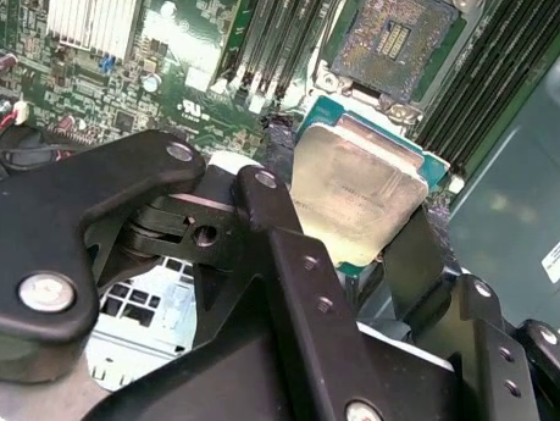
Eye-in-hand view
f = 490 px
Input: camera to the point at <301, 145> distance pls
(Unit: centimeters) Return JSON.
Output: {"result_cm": 13.7}
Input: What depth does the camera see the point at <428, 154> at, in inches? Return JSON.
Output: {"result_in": 5.5}
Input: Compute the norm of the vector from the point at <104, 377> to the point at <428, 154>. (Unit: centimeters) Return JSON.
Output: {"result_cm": 28.3}
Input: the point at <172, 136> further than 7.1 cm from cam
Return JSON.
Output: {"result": true}
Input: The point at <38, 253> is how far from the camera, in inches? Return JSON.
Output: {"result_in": 2.6}
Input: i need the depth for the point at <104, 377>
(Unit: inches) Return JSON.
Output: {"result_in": 13.1}
